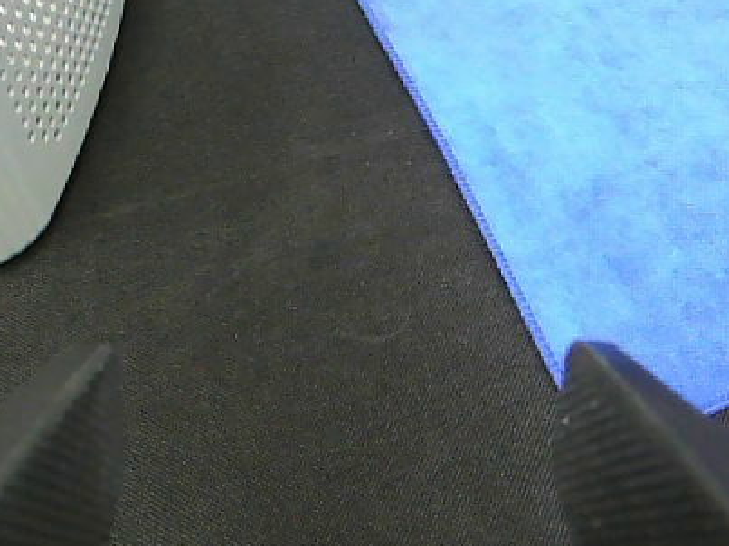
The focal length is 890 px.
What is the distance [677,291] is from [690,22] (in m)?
0.19

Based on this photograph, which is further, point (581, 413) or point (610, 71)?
point (610, 71)

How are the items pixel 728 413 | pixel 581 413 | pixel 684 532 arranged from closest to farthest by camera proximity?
pixel 684 532 → pixel 581 413 → pixel 728 413

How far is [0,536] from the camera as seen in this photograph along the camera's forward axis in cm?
8.4

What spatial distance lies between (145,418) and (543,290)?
7.47 inches

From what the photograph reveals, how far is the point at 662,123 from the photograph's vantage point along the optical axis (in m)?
0.48

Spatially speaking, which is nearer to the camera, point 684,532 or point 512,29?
point 684,532

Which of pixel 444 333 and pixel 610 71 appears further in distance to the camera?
pixel 610 71

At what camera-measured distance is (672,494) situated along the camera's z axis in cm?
9.1

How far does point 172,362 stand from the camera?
412 mm

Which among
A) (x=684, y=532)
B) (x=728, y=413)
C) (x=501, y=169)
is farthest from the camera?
(x=501, y=169)

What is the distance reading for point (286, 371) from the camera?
0.41 metres

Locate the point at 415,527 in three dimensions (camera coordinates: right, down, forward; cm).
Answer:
(2.0, 9.9, 36.8)

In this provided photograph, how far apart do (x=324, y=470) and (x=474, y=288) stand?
11.1cm

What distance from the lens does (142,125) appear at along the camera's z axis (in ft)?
1.62

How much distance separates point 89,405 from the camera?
0.11 meters

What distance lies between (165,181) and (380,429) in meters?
0.18

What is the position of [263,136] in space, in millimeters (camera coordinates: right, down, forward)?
(-56, -75, 487)

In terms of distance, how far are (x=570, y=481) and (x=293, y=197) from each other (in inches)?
13.94

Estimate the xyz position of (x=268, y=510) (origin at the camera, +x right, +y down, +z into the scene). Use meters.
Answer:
(-0.039, 0.095, 0.373)

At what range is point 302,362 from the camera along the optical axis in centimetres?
40.9

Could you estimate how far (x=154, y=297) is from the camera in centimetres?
43.2

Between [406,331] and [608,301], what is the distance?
0.10m
